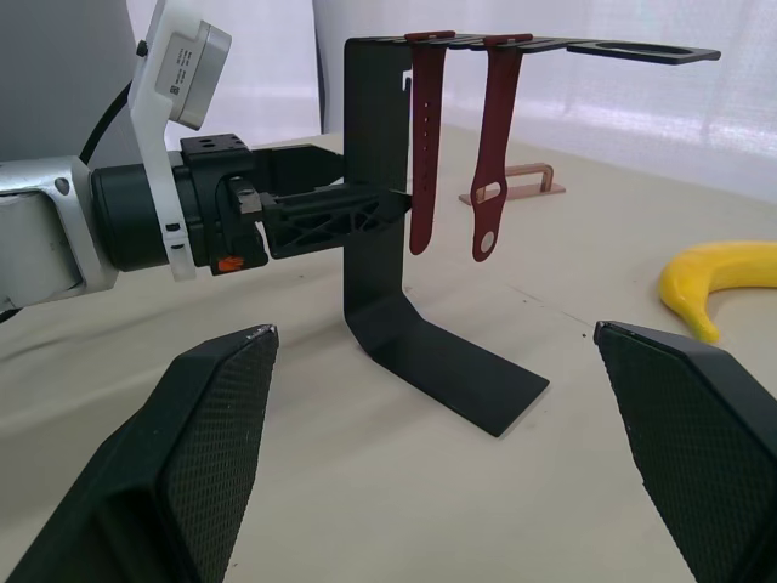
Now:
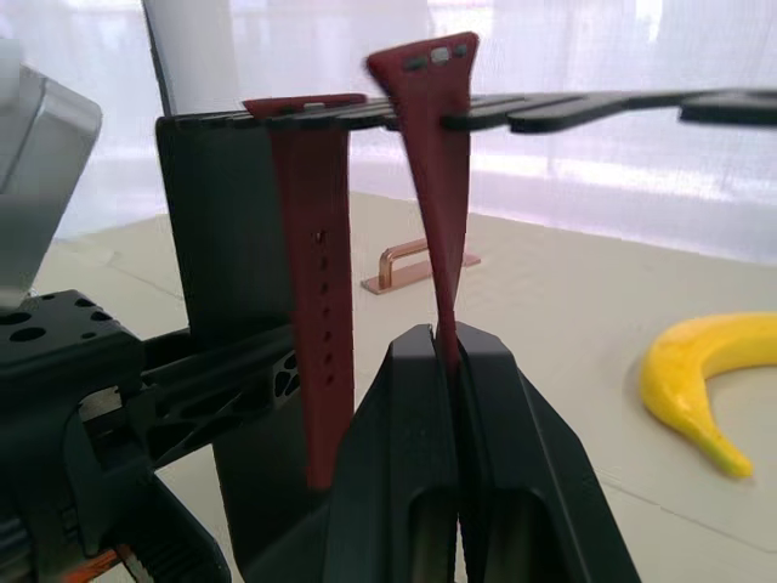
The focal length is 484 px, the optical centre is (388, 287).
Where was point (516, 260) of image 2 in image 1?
[598, 194]
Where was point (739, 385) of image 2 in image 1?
[751, 294]
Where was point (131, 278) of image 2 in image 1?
hidden
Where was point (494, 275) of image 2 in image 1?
[573, 202]
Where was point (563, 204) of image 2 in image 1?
[669, 155]
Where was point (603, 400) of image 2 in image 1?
[624, 288]
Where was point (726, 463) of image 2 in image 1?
[700, 330]
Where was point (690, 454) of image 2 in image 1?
[676, 325]
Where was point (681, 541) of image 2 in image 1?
hidden
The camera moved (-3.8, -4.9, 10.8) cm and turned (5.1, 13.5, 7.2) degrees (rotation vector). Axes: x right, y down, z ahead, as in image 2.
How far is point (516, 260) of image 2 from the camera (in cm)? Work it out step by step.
Match in image 1: (598, 194)
Lens distortion: small
With the camera's turn undone = (598, 194) rotated by (-5.1, -13.5, -7.2) degrees = (462, 226)
Shift in x = 462 - 516 = -54 px
Pixels from centre = 462 - 388 = 74 px
Depth = (focal length × move right - pixels from centre × move ahead) / shift = (484 × (-3.8) - 74 × 10.8) / (-54) = (-1839.2 - 799.2) / (-54) = -2638.4 / (-54) = 48.9 cm
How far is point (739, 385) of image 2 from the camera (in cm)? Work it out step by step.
Match in image 1: (751, 294)
Lens distortion: small
With the camera's turn undone = (751, 294) rotated by (-5.1, -13.5, -7.2) degrees = (599, 300)
Shift in x = 599 - 739 = -140 px
Pixels from centre = 599 - 388 = 211 px
Depth = (focal length × move right - pixels from centre × move ahead) / shift = (484 × (-3.8) - 211 × 10.8) / (-140) = (-1839.2 - 2278.8) / (-140) = -4118 / (-140) = 29.4 cm
